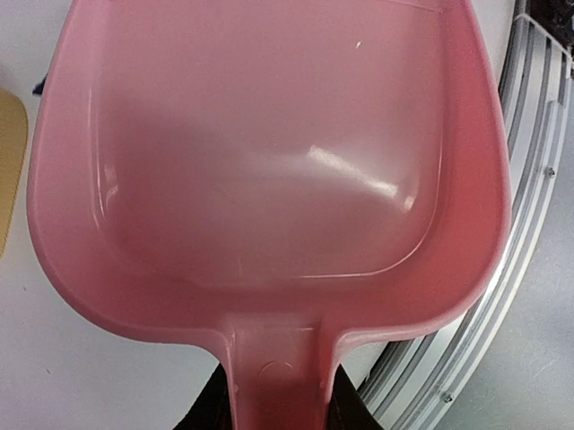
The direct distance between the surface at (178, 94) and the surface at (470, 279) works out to 11.5 centimeters.
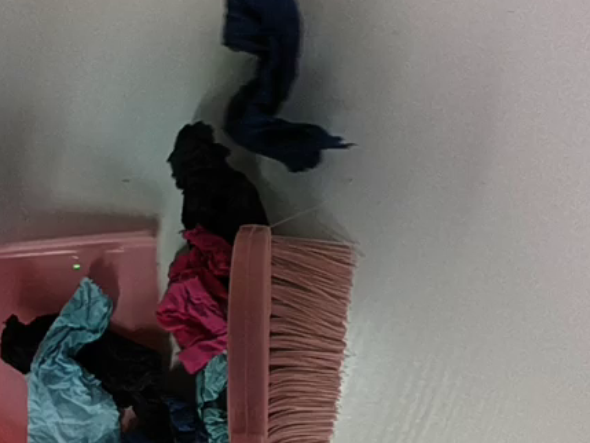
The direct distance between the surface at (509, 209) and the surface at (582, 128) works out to 5.4 centimeters.
